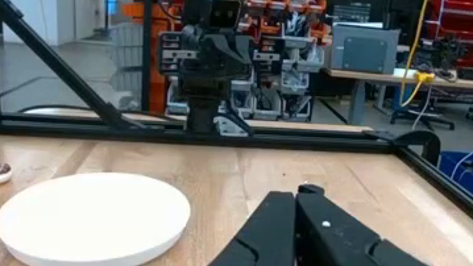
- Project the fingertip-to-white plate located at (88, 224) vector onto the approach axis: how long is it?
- Around 283 mm
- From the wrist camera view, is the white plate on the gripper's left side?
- Yep
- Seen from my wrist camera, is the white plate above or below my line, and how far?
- Down: 193 mm
